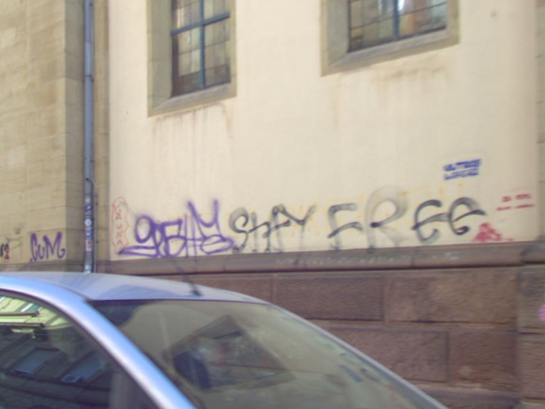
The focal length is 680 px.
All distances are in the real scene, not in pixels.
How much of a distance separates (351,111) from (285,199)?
1.08m

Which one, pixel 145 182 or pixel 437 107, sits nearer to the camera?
pixel 437 107

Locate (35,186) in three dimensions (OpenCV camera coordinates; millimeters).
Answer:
(-3157, -247, 8776)

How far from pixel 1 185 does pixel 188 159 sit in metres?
3.17

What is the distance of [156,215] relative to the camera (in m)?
8.21

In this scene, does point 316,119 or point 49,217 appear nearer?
point 316,119

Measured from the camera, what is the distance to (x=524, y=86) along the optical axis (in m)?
6.10

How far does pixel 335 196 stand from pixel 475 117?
144cm

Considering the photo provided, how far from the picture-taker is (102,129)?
8745 millimetres

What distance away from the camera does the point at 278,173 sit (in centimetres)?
733

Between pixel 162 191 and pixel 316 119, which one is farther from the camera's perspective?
pixel 162 191

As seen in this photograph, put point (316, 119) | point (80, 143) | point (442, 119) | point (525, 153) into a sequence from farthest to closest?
point (80, 143) → point (316, 119) → point (442, 119) → point (525, 153)

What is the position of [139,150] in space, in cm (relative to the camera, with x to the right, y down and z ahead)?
(-168, -67, 847)

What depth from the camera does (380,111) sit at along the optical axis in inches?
266

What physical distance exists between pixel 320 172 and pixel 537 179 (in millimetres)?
2004

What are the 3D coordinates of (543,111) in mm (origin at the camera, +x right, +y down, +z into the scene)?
(1989, -654, 5543)

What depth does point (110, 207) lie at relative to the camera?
341 inches

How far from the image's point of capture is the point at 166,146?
8.21m

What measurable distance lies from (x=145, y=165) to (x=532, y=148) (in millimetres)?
4348

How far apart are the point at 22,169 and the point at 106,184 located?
1.39 meters

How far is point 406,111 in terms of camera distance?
21.8 ft

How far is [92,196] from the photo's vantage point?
8.66 m

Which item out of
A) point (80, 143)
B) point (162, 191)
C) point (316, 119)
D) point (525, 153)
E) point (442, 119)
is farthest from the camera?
point (80, 143)
